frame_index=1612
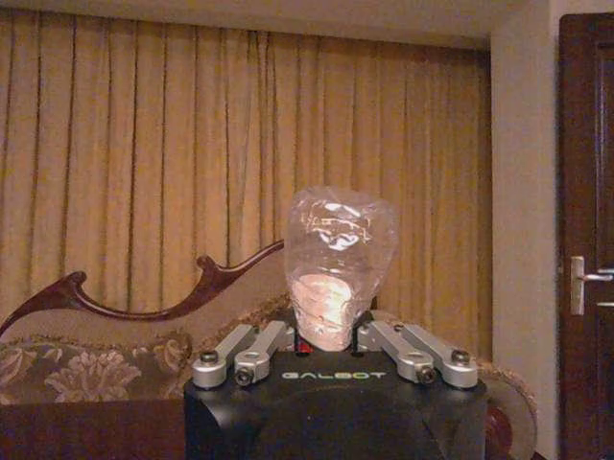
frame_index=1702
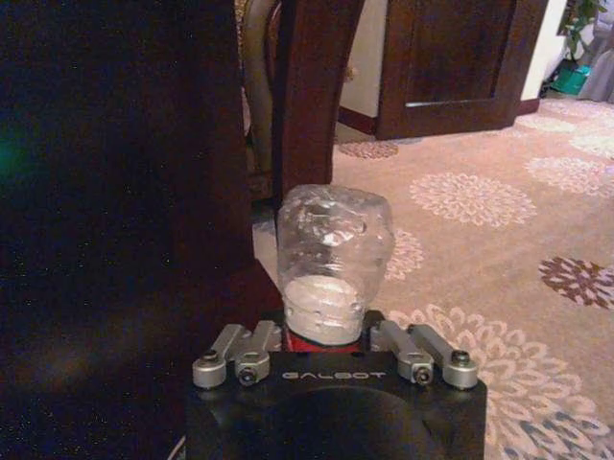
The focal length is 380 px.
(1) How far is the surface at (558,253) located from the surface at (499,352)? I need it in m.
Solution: 0.49
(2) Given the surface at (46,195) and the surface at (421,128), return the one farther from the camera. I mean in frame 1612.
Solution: surface at (421,128)
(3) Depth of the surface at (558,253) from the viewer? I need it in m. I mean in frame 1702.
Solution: 1.08
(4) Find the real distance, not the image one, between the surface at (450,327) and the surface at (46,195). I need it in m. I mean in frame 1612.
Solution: 2.59
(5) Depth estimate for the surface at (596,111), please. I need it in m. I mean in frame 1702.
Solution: 2.44
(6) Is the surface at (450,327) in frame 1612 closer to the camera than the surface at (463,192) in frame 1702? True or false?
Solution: false
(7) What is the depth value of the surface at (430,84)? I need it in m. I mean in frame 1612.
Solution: 2.48
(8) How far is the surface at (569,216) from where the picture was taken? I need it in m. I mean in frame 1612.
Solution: 1.55
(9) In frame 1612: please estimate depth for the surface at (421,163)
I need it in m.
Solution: 2.44
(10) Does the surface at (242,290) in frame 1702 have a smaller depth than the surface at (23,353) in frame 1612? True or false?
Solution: true
